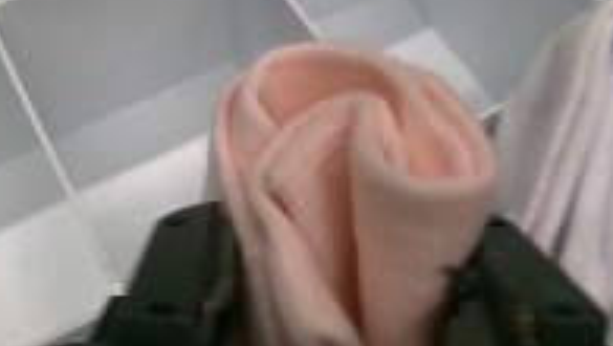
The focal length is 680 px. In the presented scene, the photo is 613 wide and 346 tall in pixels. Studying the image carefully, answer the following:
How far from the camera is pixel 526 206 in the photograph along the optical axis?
0.128 meters

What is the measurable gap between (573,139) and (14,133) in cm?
14.2

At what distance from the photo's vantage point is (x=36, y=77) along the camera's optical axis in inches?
6.89

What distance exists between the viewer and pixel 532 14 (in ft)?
0.594

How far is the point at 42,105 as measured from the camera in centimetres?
18.4

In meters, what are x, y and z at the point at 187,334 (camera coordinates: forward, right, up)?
(0.068, -0.012, -0.017)

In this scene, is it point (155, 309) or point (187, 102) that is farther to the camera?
point (187, 102)

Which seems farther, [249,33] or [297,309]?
[249,33]

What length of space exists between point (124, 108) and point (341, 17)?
7.5 centimetres

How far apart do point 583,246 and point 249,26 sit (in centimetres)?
10.4

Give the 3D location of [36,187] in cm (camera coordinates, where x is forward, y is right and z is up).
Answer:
(19.1, -7.7, -0.4)

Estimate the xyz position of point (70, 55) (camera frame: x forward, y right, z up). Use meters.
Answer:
(0.177, -0.061, 0.030)

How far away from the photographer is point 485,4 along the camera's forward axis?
0.196 metres

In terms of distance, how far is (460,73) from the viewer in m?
0.217

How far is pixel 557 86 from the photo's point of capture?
12.9 cm

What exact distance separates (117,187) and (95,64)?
34 mm

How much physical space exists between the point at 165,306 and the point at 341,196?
29mm

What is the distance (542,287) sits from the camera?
77 millimetres

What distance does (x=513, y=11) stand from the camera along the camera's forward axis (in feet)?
0.614

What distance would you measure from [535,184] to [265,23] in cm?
8.0

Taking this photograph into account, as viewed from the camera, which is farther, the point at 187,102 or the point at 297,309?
the point at 187,102
